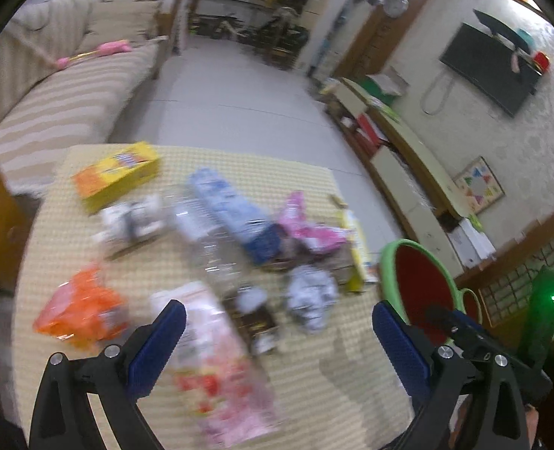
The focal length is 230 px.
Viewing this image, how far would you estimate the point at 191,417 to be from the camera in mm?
156

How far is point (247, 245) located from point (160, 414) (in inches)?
7.71

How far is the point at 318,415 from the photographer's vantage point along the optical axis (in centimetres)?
19.5

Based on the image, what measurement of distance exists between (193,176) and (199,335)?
7.58 inches

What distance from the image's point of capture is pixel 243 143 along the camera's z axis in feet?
3.946

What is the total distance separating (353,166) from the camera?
1509 millimetres

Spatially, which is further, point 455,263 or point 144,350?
point 455,263

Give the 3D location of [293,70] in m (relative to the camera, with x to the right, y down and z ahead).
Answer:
(0.221, -2.100, 2.633)

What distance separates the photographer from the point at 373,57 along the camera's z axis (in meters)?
1.698

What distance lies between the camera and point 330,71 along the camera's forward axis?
235.8 centimetres

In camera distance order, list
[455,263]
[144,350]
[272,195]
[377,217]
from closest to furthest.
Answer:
[144,350]
[272,195]
[455,263]
[377,217]

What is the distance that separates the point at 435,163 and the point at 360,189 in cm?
57.7

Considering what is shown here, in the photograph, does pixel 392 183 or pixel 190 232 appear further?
pixel 392 183

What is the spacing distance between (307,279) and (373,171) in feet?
4.668

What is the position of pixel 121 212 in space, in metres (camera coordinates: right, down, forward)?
(-0.175, -0.017, 0.220)

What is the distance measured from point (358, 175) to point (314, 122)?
612mm

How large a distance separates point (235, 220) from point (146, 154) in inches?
7.32

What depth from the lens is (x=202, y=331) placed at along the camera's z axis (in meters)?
0.170

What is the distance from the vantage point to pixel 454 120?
115.4 cm

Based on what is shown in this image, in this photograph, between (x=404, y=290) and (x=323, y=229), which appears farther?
(x=404, y=290)

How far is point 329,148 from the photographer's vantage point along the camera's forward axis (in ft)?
5.042

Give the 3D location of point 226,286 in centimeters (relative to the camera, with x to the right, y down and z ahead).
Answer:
(-5.1, 6.0, 22.3)

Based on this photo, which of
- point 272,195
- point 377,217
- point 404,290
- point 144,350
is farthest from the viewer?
point 377,217
